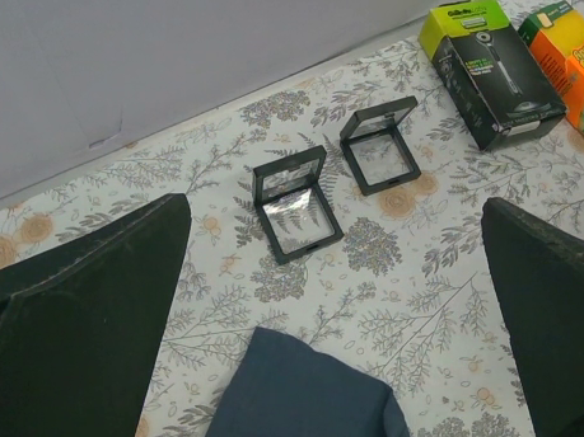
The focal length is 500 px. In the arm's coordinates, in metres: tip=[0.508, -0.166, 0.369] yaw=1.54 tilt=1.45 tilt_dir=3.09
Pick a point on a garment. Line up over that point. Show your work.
Garment: pixel (290, 396)
Going straight down, the gripper lands at: (279, 367)
Error right in the image ≈ 0.011 m
Error up in the image ≈ -0.021 m
Image right, in the arm's axes = (cos(yaw), sin(yaw)) = (cos(1.54), sin(1.54)) = (0.031, 1.000)
Image up, in the arm's axes = (-sin(yaw), cos(yaw)) = (-1.000, 0.031)
Move = error right · image right + error up · image up = 0.011 · (0.031, 1.000) + (-0.021) · (-1.000, 0.031) = (0.021, 0.010) m
Target = tip + move = (0.508, -0.166) + (0.021, 0.010) = (0.529, -0.156) m
Distance to move = √(0.021² + 0.010²) = 0.023 m
Lined up already (within 0.02 m)? 0.023 ≥ 0.02, so no
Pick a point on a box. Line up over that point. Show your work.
Box: pixel (508, 104)
Going straight down, the gripper lands at: (279, 367)
Error right in the image ≈ 0.203 m
Error up in the image ≈ 0.231 m
Image right, in the arm's axes = (cos(yaw), sin(yaw)) = (cos(1.54), sin(1.54)) = (0.031, 1.000)
Image up, in the arm's axes = (-sin(yaw), cos(yaw)) = (-1.000, 0.031)
Move = error right · image right + error up · image up = 0.203 · (0.031, 1.000) + 0.231 · (-1.000, 0.031) = (-0.225, 0.210) m
Target = tip + move = (0.508, -0.166) + (-0.225, 0.210) = (0.283, 0.044) m
Distance to move = √((-0.225)² + 0.210²) = 0.308 m
Lined up already (within 0.02 m)? 0.308 ≥ 0.02, so no
